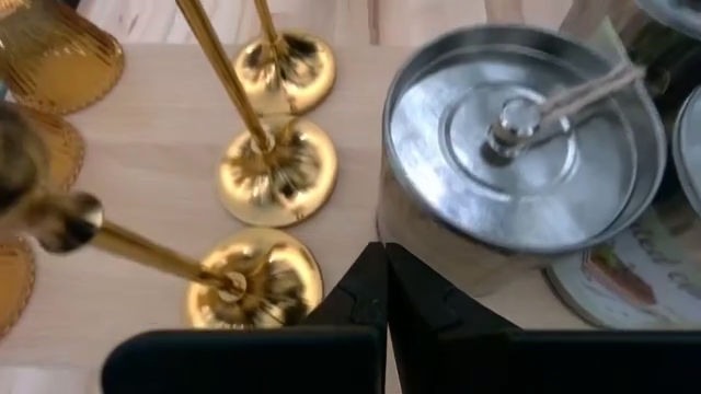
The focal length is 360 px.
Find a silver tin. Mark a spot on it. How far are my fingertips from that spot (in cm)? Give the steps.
Where the fingertips would meet: at (386, 262), depth: about 11.0 cm
Silver tin: at (487, 217), depth: about 8.9 cm
Ahead = object depth - fingertip depth = 8.9 - 11.0 = -2.1 cm
Right of the fingertips: about 2.4 cm
Down from the fingertips: about -1.5 cm
Straight-line distance = sqrt(ahead^2 + right^2 + down^2) = sqrt((-2.1)^2 + 2.4^2 + (-1.5)^2) = 3.5 cm
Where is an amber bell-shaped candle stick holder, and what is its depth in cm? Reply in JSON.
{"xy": [256, 289], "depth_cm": 15.5}
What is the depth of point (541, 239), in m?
0.085
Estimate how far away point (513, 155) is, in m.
0.094
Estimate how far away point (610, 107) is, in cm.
10.0
